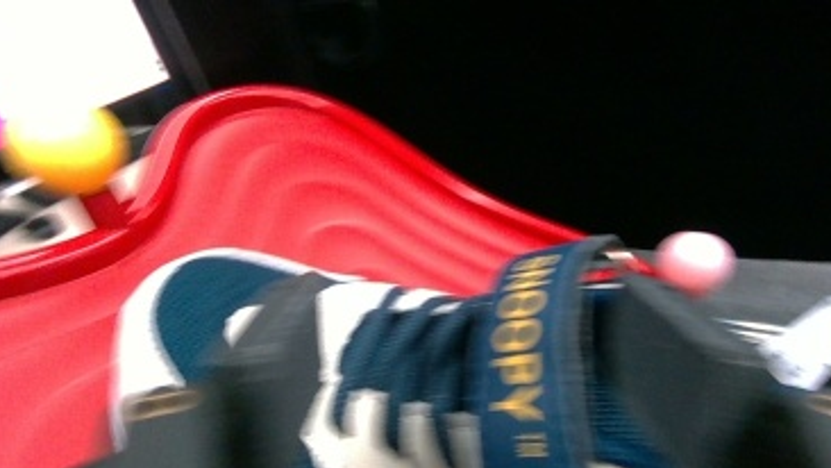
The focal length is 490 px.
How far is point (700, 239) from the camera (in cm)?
24.8
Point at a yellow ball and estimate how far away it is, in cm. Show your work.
Position in the image: (64, 148)
Edges: (61, 122), (72, 194)
Size in pixels = √((72 − 61)² + (194 − 122)²) = 73 px
Actual size ≈ 2.4 cm
Depth = focal length × actual size / size in pixels = 490 × 2.4 / 73 = 16.1 cm
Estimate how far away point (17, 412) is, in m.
0.150
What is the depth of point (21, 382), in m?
0.155
